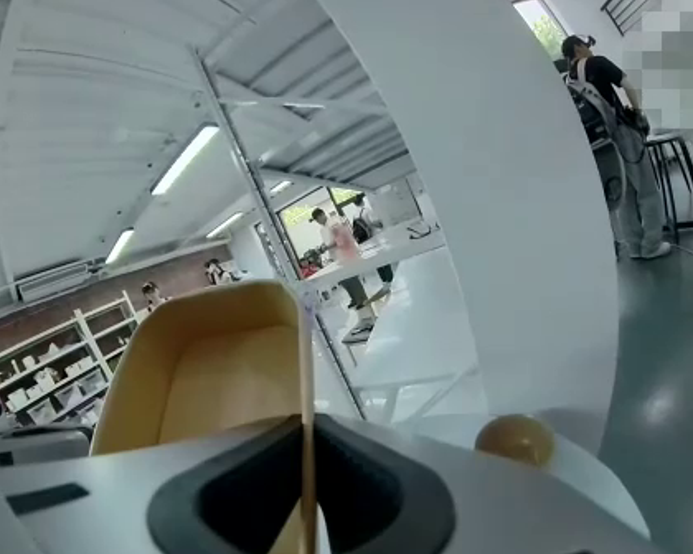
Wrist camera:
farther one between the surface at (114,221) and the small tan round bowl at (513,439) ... surface at (114,221)
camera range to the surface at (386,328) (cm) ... 121.9
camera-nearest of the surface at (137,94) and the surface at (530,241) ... surface at (530,241)
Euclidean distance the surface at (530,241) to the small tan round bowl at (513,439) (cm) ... 30.4
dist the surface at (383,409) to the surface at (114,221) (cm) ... 430.0
